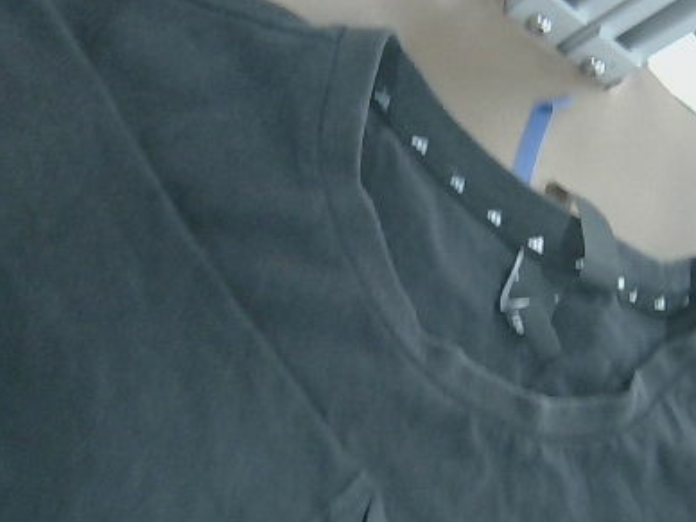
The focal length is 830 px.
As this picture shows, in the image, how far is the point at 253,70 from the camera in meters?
0.280

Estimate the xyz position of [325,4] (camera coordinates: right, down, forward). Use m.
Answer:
(-0.008, -0.093, 0.308)

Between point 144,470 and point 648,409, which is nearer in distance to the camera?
point 144,470

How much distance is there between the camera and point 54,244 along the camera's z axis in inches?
9.19

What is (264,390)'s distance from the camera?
0.252 m

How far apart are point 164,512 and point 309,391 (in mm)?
56

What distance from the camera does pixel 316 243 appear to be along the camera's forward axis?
0.898 ft

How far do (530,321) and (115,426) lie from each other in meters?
0.151

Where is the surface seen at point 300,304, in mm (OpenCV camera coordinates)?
(-15, 14, 266)

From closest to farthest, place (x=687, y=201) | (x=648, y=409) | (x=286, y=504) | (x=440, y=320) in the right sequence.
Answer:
(x=286, y=504)
(x=440, y=320)
(x=648, y=409)
(x=687, y=201)

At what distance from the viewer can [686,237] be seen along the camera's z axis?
0.379 meters

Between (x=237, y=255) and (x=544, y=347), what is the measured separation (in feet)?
0.393

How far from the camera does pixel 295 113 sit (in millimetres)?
281

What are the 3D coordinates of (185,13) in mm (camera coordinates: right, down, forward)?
(-51, -78, 274)

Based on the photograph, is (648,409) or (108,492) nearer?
(108,492)

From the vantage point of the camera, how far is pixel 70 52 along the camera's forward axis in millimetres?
249

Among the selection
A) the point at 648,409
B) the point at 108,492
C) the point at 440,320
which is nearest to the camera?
the point at 108,492

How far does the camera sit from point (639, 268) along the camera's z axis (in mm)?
340

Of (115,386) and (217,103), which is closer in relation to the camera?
(115,386)

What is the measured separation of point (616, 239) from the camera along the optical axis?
33.1 cm

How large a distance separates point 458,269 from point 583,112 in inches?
4.37

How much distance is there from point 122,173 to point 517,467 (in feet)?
0.540

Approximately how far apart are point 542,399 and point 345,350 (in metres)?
0.082
